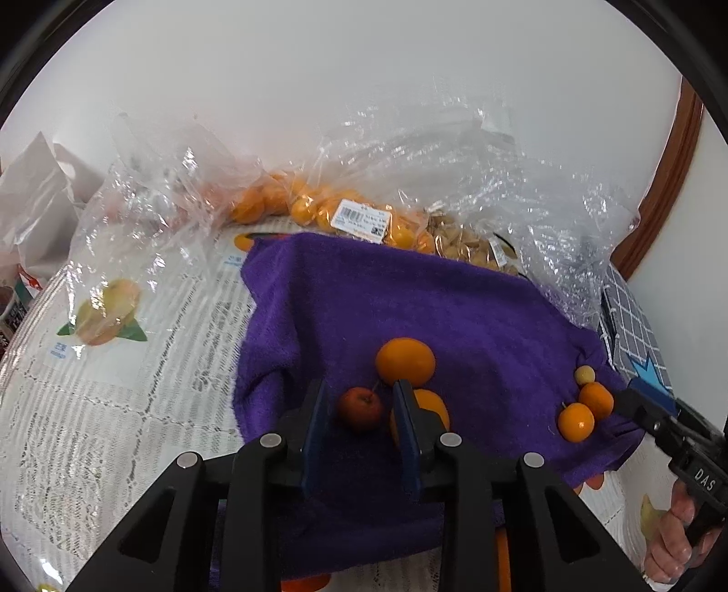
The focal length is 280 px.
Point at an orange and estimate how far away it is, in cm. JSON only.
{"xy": [403, 358], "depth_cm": 15.6}
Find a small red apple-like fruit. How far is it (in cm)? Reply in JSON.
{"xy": [360, 408], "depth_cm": 13.7}
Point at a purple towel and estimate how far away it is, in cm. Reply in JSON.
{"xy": [332, 301], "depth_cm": 20.8}
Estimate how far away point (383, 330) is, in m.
0.20
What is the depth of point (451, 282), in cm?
25.3
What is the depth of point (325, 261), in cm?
21.3
